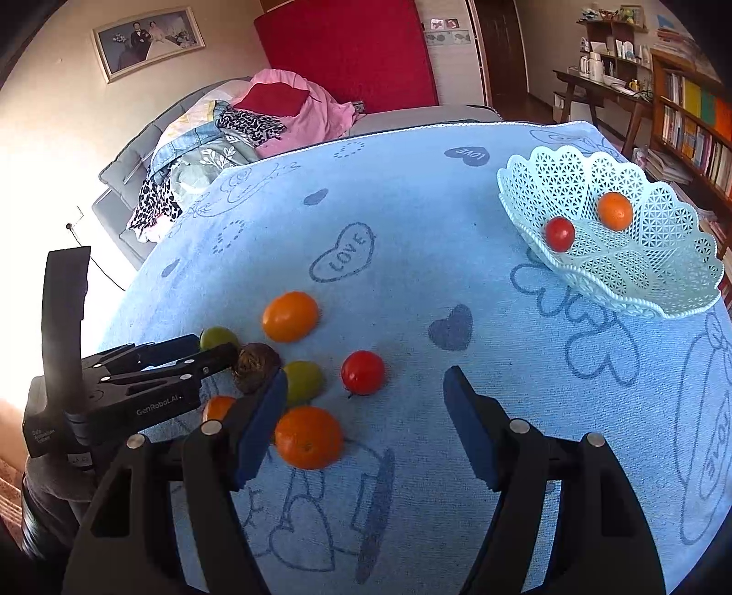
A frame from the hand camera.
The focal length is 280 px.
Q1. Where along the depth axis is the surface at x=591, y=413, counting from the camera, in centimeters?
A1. It's about 11.7 centimeters away.

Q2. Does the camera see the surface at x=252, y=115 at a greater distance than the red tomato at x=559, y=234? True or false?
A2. true

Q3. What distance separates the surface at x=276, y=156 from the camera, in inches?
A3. The depth is 20.4 inches.

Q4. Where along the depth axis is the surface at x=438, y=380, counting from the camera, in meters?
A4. Maybe 0.166 meters.

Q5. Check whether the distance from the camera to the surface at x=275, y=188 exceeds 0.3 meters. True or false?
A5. true

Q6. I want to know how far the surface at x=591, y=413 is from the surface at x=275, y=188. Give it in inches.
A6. Close to 17.9 inches.

